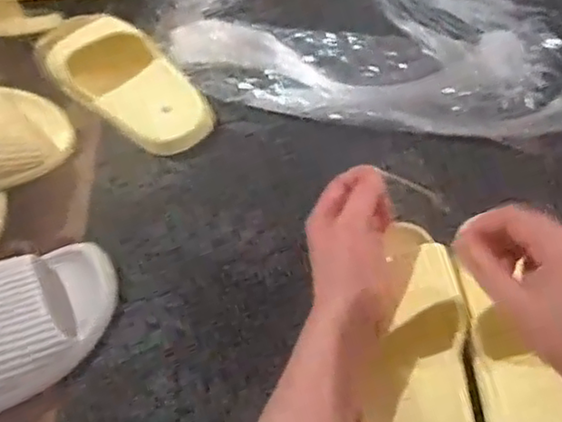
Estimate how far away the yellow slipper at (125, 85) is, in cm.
70.1
